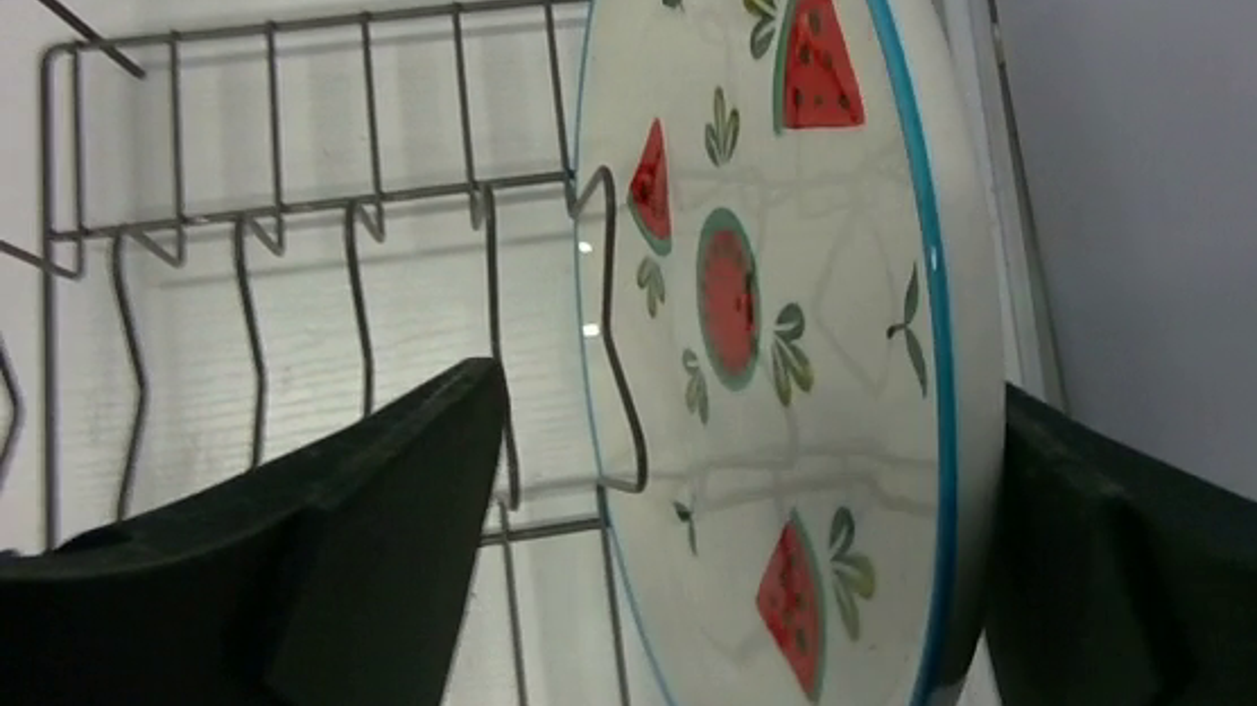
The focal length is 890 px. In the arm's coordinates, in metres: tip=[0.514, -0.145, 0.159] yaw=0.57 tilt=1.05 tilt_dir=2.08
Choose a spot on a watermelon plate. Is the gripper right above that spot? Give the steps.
Watermelon plate: pixel (769, 304)
Where the gripper would land: (693, 395)
Gap right in the image ~ 0.012 m
Gap up in the image ~ 0.016 m
Image right, in the arm's axes = (cos(yaw), sin(yaw)) = (cos(0.57), sin(0.57)) = (0.842, 0.540)
Image up, in the arm's axes = (-sin(yaw), cos(yaw)) = (-0.540, 0.842)
Move = gap right * image right + gap up * image up = 0.012 * (0.842, 0.540) + 0.016 * (-0.540, 0.842) = (0.001, 0.020) m
Target = tip + move = (0.514, -0.145) + (0.001, 0.020) = (0.515, -0.125) m
Distance to move = sqrt(0.001**2 + 0.020**2) = 0.02002 m
Lined up (within 0.02 m)? 0.02002 >= 0.02, so no
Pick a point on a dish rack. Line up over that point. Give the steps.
Dish rack: pixel (274, 168)
Where the gripper would land: (693, 395)
Gap right in the image ~ -0.137 m
Gap up in the image ~ 0.079 m
Image right, in the arm's axes = (cos(yaw), sin(yaw)) = (cos(0.57), sin(0.57)) = (0.842, 0.540)
Image up, in the arm's axes = (-sin(yaw), cos(yaw)) = (-0.540, 0.842)
Move = gap right * image right + gap up * image up = -0.137 * (0.842, 0.540) + 0.079 * (-0.540, 0.842) = (-0.158, -0.007) m
Target = tip + move = (0.514, -0.145) + (-0.158, -0.007) = (0.356, -0.152) m
Distance to move = sqrt((-0.158)**2 + (-0.007)**2) = 0.158 m
Lined up before moving (within 0.02 m)? 0.158 >= 0.02, so no
